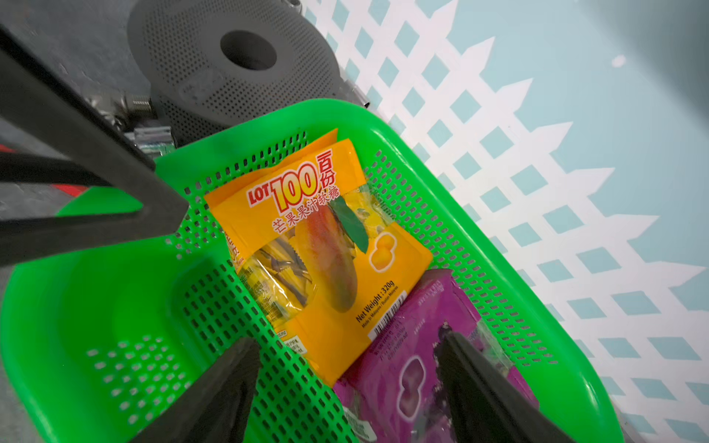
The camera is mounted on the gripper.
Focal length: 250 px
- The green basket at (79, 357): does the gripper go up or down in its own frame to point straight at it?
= down
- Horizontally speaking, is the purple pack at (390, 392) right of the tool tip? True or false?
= True
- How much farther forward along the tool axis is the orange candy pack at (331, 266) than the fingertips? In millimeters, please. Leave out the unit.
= 100
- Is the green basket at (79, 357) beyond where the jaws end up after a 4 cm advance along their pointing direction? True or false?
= False
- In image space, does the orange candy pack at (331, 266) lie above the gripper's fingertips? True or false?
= True
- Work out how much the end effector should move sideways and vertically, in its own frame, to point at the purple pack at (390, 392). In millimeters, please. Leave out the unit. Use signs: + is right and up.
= (29, -99)
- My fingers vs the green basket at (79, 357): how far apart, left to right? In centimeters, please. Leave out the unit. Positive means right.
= -14.4
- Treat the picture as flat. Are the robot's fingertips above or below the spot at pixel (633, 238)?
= Below
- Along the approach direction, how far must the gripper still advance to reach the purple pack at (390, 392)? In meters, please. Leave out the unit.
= 0.045
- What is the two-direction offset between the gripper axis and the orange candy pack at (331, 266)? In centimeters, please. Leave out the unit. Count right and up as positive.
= (-1.6, -3.6)
